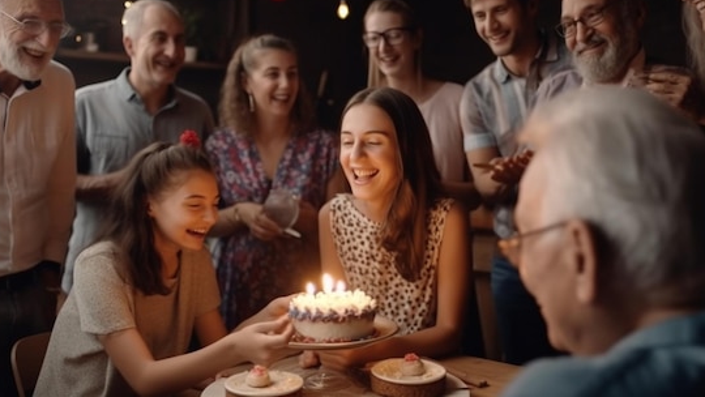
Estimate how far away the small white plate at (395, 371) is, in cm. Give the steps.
Opposite edges: (370, 369), (446, 373)
Physical size ≈ 18.0 cm
Apparent size = √((446 − 370)² + (373 − 369)²) = 76 px
Focal length ≈ 760 px
Distance = focal length × physical size / apparent size = 760 × 18.0 / 76 = 180.0 cm
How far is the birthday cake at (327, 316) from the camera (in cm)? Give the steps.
Opposite edges: (289, 316), (376, 311)
Physical size ≈ 21.7 cm
Apparent size = √((376 − 289)² + (316 − 311)²) = 87 px
Distance = focal length × physical size / apparent size = 760 × 21.7 / 87 = 189.6 cm
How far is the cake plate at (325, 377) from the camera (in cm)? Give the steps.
Opposite edges: (305, 385), (391, 320)
Physical size ≈ 26.6 cm
Apparent size = √((391 − 305)² + (385 − 320)²) = 108 px
Distance = focal length × physical size / apparent size = 760 × 26.6 / 108 = 187.2 cm
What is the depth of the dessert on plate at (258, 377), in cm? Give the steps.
Opposite edges: (245, 380), (271, 380)
Physical size ≈ 5.9 cm
Apparent size = 271 − 245 = 26 px
Distance = focal length × physical size / apparent size = 760 × 5.9 / 26 = 172.5 cm
